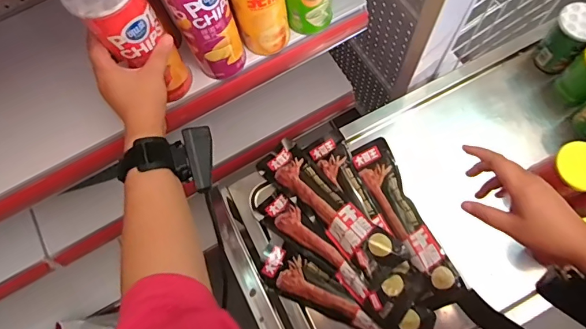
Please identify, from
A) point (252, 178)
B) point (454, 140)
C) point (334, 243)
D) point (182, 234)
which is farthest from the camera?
point (454, 140)

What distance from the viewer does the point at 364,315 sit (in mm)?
639

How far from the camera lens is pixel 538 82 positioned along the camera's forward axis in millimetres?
760

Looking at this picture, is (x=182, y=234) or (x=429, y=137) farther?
(x=429, y=137)

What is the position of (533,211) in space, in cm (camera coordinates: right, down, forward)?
(23.5, 4.5, 41.9)

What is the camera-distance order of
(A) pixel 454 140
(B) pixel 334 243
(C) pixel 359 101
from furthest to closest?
(C) pixel 359 101, (A) pixel 454 140, (B) pixel 334 243

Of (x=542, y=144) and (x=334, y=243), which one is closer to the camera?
(x=334, y=243)

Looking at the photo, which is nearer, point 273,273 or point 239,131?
point 273,273

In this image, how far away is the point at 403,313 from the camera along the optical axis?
2.076 ft

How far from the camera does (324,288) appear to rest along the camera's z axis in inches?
25.87

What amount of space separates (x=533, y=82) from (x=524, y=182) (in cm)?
42.9

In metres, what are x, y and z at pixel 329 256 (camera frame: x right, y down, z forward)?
(0.055, 0.137, 0.661)

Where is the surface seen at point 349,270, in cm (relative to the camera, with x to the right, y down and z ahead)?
(8.3, 15.5, 64.8)

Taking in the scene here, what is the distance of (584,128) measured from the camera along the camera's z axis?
0.697 meters

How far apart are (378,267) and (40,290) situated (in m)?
1.380

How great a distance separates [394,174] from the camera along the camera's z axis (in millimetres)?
692

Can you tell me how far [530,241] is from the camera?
0.423 metres

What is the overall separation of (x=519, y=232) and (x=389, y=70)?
0.604m

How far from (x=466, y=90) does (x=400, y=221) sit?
0.329 metres

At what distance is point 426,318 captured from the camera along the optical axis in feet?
2.147

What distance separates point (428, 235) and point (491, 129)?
0.313 m

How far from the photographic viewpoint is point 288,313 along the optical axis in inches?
26.52

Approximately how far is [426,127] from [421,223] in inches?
12.14
